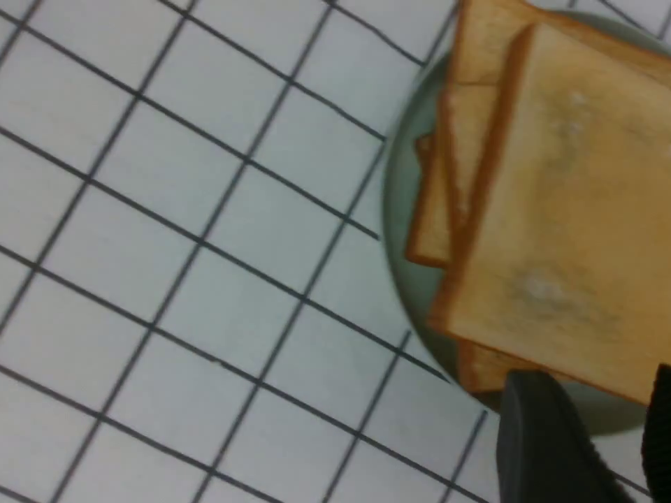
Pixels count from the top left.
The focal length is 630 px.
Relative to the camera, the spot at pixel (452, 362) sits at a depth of 26.2 cm.
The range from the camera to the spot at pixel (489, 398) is 27.7 cm.
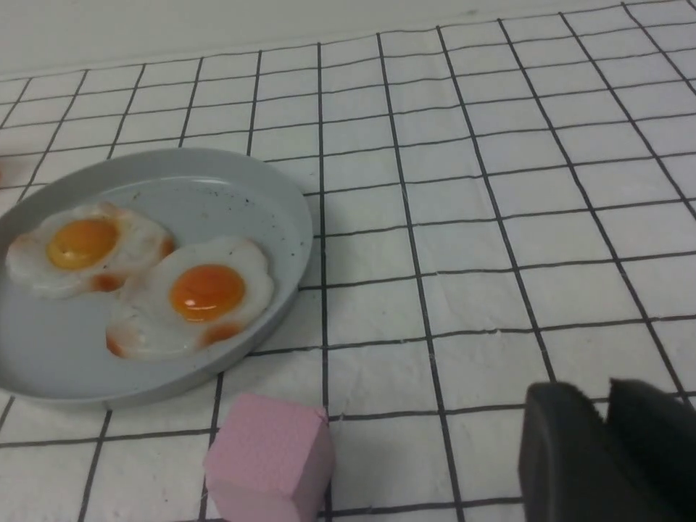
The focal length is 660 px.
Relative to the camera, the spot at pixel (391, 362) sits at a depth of 28.9 cm.
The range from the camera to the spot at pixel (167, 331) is 31.0 cm.
